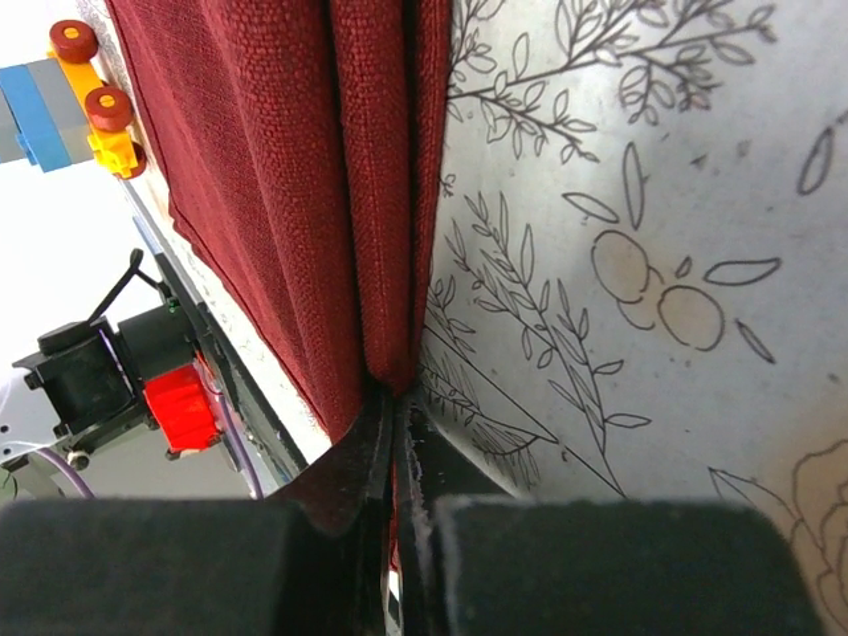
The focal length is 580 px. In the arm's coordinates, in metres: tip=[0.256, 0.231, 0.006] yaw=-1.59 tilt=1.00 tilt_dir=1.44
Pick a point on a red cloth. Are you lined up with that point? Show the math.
Red cloth: pixel (289, 89)
Where the gripper would land if lowered vertically: (407, 388)
Offset right in the picture ~ -0.007 m
Offset up in the picture ~ 0.081 m
Picture right, in the arm's axes = (cos(yaw), sin(yaw)) = (cos(-1.59), sin(-1.59)) = (-0.019, -1.000)
Picture up, in the arm's axes = (-sin(yaw), cos(yaw)) = (1.000, -0.019)
Move = offset right * picture right + offset up * picture up = -0.007 * (-0.019, -1.000) + 0.081 * (1.000, -0.019) = (0.081, 0.005) m
Target = tip + move = (0.256, 0.231) + (0.081, 0.005) = (0.337, 0.236) m
Distance to move = sqrt(0.081**2 + 0.005**2) = 0.081 m
Lined up (within 0.02 m)? 0.081 >= 0.02, so no
